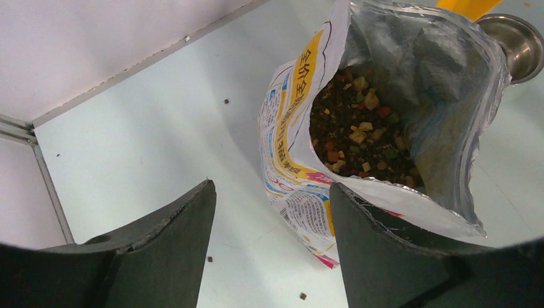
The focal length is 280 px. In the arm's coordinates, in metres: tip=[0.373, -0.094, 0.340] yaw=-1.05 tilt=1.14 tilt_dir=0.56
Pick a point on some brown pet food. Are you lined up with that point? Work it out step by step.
Brown pet food: pixel (356, 129)
Spot straight below the gripper: (285, 209)
Gap right in the picture ≈ 0.096 m
Gap up in the picture ≈ 0.105 m
Picture right, in the arm's axes = (cos(yaw), sin(yaw)) = (cos(-1.05), sin(-1.05)) = (0.498, -0.867)
Picture up, in the arm's axes = (-sin(yaw), cos(yaw)) = (0.867, 0.498)
Move = gap right * picture right + gap up * picture up = 0.096 * (0.498, -0.867) + 0.105 * (0.867, 0.498) = (0.139, -0.031) m
Target = tip + move = (0.373, -0.094) + (0.139, -0.031) = (0.512, -0.125) m
Length of the move = sqrt(0.139^2 + (-0.031)^2) = 0.142 m
Lined up (within 0.02 m)? 0.142 >= 0.02, so no
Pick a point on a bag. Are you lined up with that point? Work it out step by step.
Bag: pixel (429, 59)
Spot straight below the gripper: (285, 209)
Gap right in the picture ≈ 0.152 m
Gap up in the picture ≈ 0.142 m
Picture right, in the arm's axes = (cos(yaw), sin(yaw)) = (cos(-1.05), sin(-1.05)) = (0.498, -0.867)
Picture up, in the arm's axes = (-sin(yaw), cos(yaw)) = (0.867, 0.498)
Move = gap right * picture right + gap up * picture up = 0.152 * (0.498, -0.867) + 0.142 * (0.867, 0.498) = (0.199, -0.061) m
Target = tip + move = (0.373, -0.094) + (0.199, -0.061) = (0.572, -0.155) m
Length of the move = sqrt(0.199^2 + (-0.061)^2) = 0.208 m
Lined up (within 0.02 m)? 0.208 >= 0.02, so no
